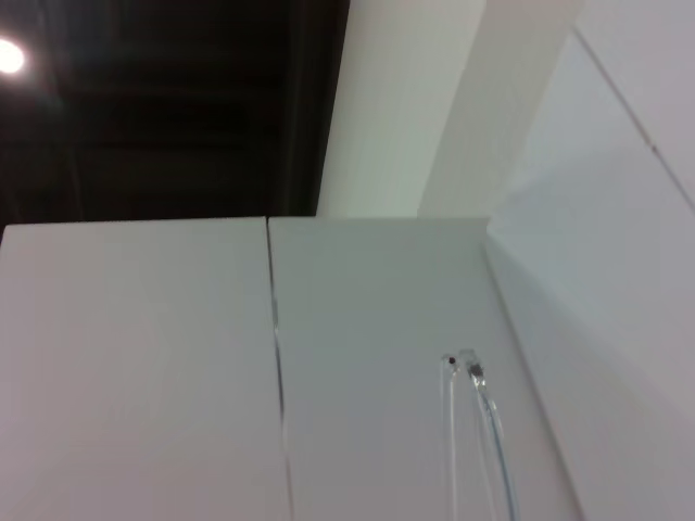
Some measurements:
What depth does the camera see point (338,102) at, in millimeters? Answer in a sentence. Along the camera's viewing axis, point (338,102) is 2442 mm out.
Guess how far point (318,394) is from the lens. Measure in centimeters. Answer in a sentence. From the viewpoint of this photo, point (318,394) is 82.7 cm away.
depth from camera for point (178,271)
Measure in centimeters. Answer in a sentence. Point (178,271) appears at a camera distance of 89.2 cm.
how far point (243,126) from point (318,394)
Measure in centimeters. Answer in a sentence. The distance separating point (243,126) and point (318,394) is roughly 230.2 cm.
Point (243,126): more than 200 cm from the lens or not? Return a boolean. true
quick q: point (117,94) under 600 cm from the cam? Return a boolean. true
